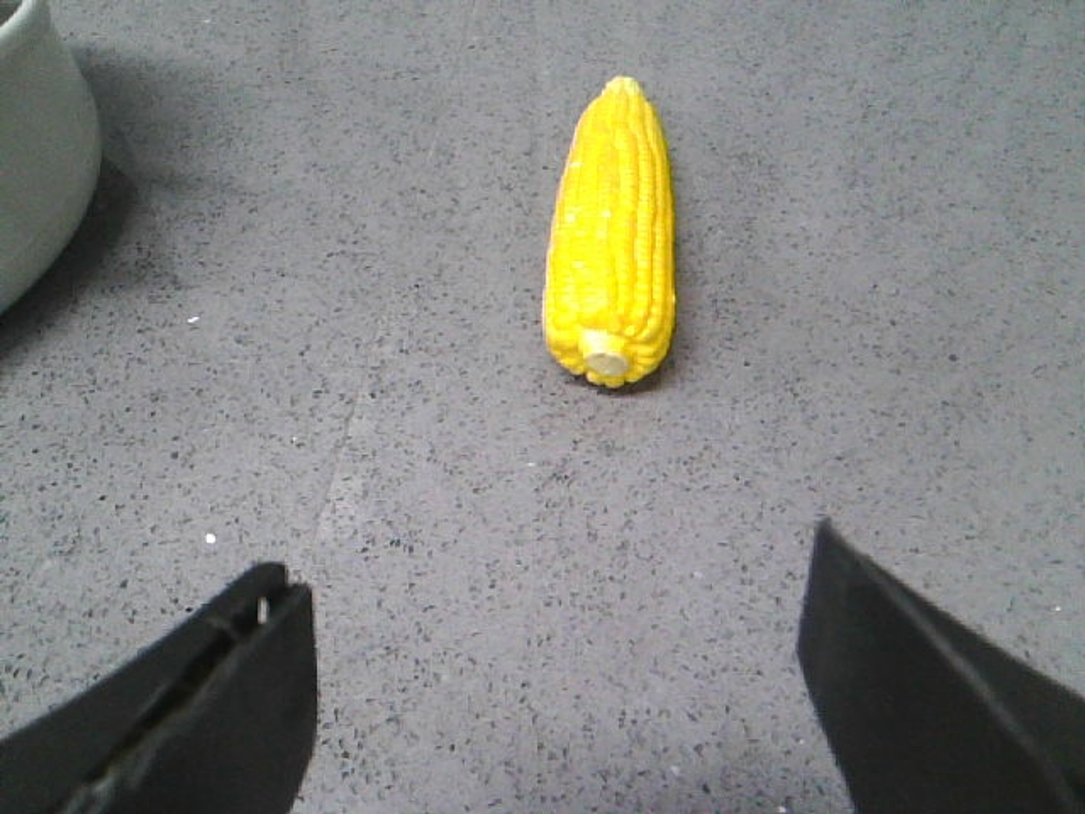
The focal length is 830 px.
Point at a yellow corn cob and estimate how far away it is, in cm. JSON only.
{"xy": [607, 301], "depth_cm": 30.3}
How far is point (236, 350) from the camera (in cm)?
34.9
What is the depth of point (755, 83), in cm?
45.8
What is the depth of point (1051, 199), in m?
0.400
